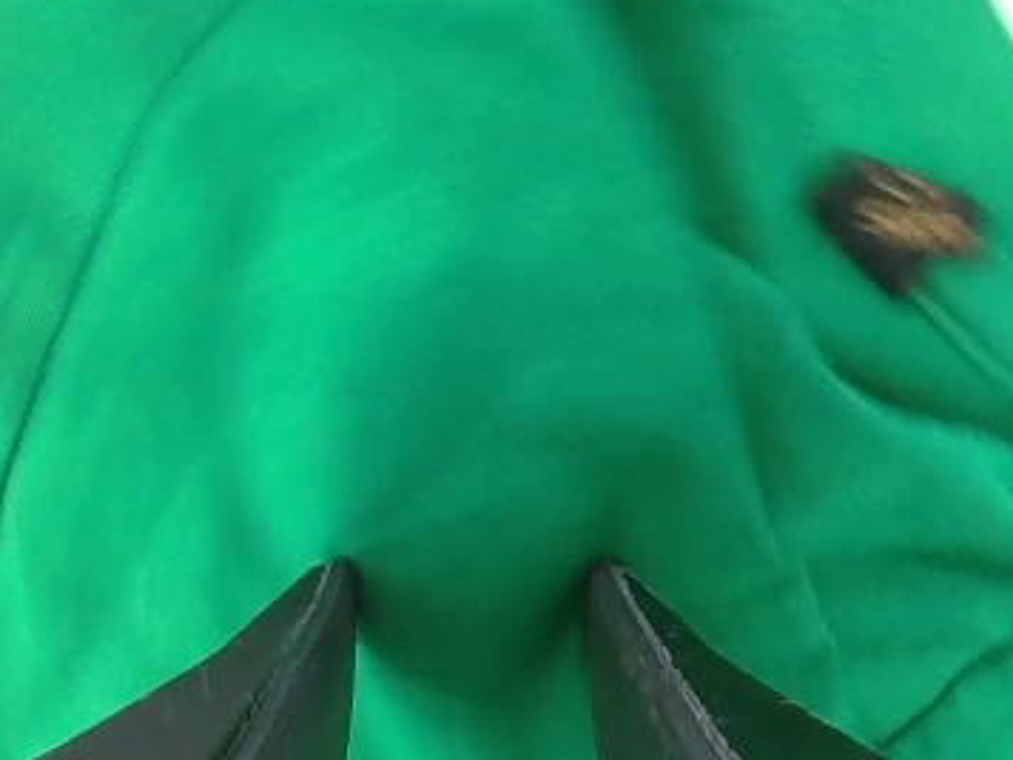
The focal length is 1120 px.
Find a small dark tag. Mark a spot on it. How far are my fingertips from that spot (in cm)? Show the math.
Where the fingertips would meet: at (467, 593), depth ≈ 14.9 cm
Small dark tag: at (894, 220), depth ≈ 12.8 cm
Ahead = object depth - fingertip depth = 12.8 - 14.9 = -2.1 cm
Right of the fingertips ≈ 4.9 cm
Down from the fingertips ≈ -4.5 cm
Total distance = sqrt(ahead^2 + right^2 + down^2) = sqrt((-2.1)^2 + 4.9^2 + (-4.5)^2) = 7.0 cm
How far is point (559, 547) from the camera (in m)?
0.146
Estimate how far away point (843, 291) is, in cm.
13.1
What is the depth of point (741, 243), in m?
0.132
